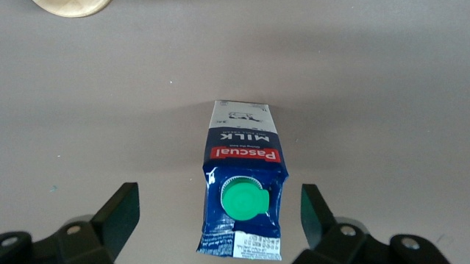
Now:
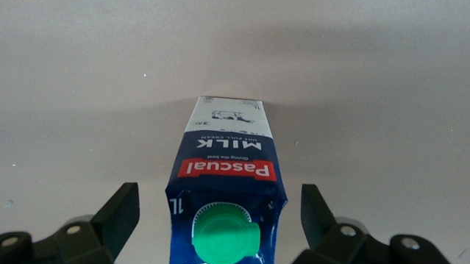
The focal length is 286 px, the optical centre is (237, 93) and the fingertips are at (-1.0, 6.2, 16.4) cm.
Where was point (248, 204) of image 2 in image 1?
[261, 177]
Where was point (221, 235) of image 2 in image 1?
[241, 198]
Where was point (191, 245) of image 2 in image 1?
[221, 206]
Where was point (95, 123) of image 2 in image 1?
[128, 122]
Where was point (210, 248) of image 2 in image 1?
[234, 207]
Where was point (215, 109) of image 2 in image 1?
[231, 110]
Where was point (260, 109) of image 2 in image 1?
[266, 111]
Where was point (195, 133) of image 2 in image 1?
[217, 129]
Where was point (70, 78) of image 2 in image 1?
[109, 84]
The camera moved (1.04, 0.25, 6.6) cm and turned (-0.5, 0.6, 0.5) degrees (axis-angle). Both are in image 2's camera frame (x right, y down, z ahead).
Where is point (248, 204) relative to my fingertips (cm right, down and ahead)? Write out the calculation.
Same point in image 1: (261, 177)
Lens distortion: small
Corrected for the turn = (261, 177) rotated by (0.5, -0.6, -0.5) degrees = (259, 174)
Disparity in y = 174 - 204 = -30 px
Pixels from centre = 174 - 93 = 81 px
Depth = (focal length · move down - pixels from centre · move ahead) / disparity = (286 · 0.25 - 81 · 6.6) / (-30) = (71.5 - 534.6) / (-30) = -463.1 / (-30) = 15.4 cm
Right of the camera = (x - centre x) · depth / focal length = (248 - 237) · 15.4 / 286 = 0.6 cm
Down from the camera = (y - centre y) · depth / focal length = (204 - 93) · 15.4 / 286 = 6.0 cm
Offset = (right, down, depth) - fingertips = (0.6, 6.0, 15.4) - (-1.0, 6.2, 16.4) = (1.6, -0.2, -1.0) cm
Is that point where the fingertips would close? yes
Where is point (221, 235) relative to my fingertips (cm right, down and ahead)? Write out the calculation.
Same point in image 1: (241, 198)
Lens distortion: small
Corrected for the turn = (241, 198) rotated by (0.5, -0.6, -0.5) degrees = (239, 195)
Disparity in y = 195 - 235 = -40 px
Pixels from centre = 195 - 93 = 102 px
Depth = (focal length · move down - pixels from centre · move ahead) / disparity = (286 · 0.25 - 102 · 6.6) / (-40) = (71.5 - 673.2) / (-40) = -601.7 / (-40) = 15.0 cm
Right of the camera = (x - centre x) · depth / focal length = (221 - 237) · 15.0 / 286 = -0.8 cm
Down from the camera = (y - centre y) · depth / focal length = (235 - 93) · 15.0 / 286 = 7.4 cm
Offset = (right, down, depth) - fingertips = (-0.8, 7.4, 15.0) - (-1.0, 6.2, 16.4) = (0.2, 1.2, -1.4) cm
Is that point where the fingertips would close? maybe
